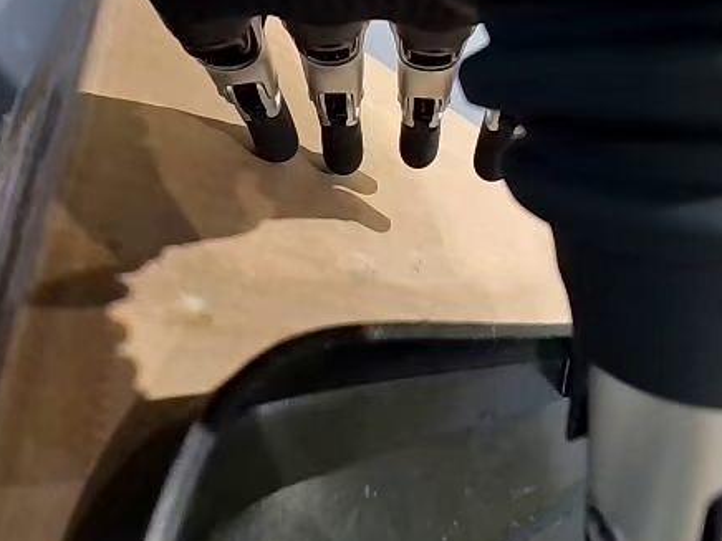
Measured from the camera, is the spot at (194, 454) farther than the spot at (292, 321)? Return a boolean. False
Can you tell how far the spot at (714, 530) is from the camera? 6.7 centimeters
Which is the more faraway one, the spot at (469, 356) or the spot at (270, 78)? The spot at (469, 356)
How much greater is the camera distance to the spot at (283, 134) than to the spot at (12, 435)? 5.9 centimeters
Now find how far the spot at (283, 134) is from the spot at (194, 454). 9.3 centimeters
